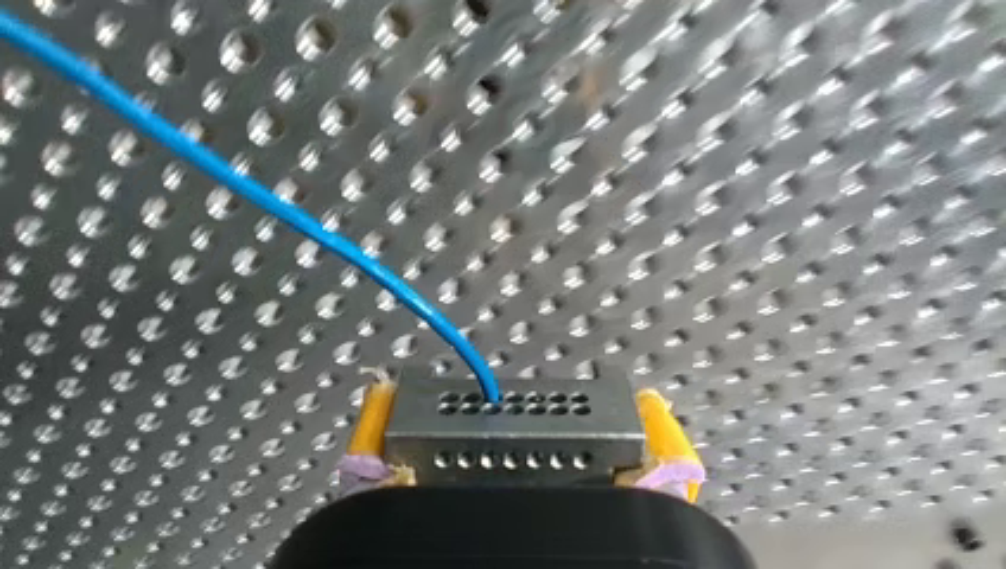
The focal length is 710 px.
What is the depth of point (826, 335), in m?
0.24
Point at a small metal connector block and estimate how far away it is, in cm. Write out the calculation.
Location: (549, 437)
Opposite edges: (388, 426), (644, 435)
Apparent size = sqrt((644 - 388)**2 + (435 - 426)**2) = 256 px
Actual size ~ 4.1 cm
Depth = focal length * actual size / apparent size = 710 * 4.1 / 256 = 11.4 cm
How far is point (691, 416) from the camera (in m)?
0.26
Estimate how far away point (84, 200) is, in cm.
20.7
